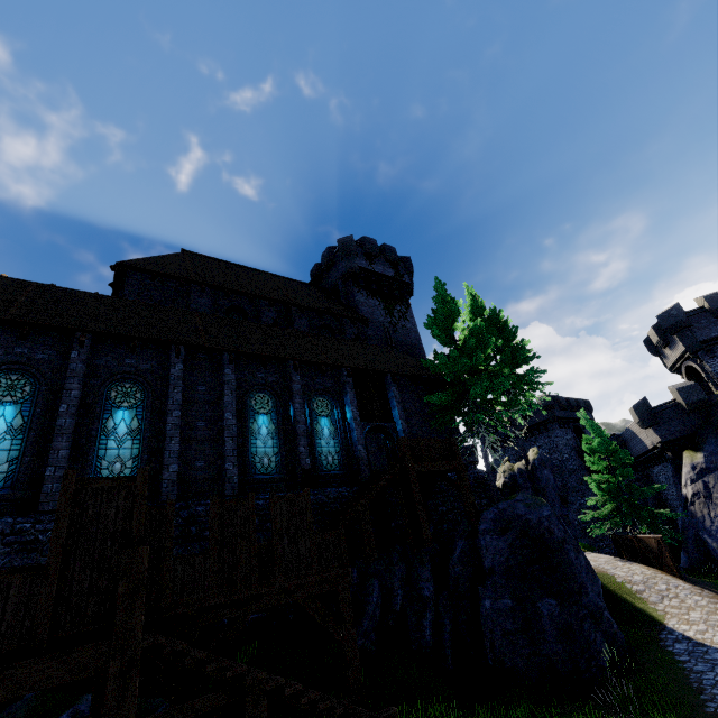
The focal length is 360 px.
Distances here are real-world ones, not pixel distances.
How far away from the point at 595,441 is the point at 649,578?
9871mm

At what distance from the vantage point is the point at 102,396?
1235 cm

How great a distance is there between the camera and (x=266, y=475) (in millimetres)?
14219

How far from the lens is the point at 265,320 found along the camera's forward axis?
2142cm

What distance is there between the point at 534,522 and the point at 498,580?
2.57 m

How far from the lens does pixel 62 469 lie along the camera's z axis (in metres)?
10.5

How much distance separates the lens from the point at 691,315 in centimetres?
2744

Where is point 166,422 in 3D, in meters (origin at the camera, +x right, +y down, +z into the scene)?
(-6.80, 2.24, 12.70)

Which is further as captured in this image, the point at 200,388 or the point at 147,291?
the point at 147,291

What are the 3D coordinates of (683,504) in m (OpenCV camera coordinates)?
(21.94, 9.81, 24.25)

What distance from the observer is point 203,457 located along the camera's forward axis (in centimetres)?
1319

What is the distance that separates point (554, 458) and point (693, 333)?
20.2 metres

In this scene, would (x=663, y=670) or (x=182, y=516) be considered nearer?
(x=182, y=516)

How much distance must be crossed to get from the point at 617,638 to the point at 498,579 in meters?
4.93

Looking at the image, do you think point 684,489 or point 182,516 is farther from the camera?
point 684,489

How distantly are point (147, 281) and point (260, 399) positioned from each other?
9378mm

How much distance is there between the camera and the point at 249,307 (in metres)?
21.5

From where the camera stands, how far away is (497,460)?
47.9m

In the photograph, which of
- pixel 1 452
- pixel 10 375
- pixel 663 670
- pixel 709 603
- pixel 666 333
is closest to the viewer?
pixel 1 452

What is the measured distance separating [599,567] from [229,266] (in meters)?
30.6

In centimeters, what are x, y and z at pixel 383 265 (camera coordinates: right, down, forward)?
(208, -806, 3089)

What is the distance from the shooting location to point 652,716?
9891 millimetres

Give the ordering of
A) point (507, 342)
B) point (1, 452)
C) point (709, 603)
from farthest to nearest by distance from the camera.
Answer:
point (507, 342) > point (709, 603) > point (1, 452)
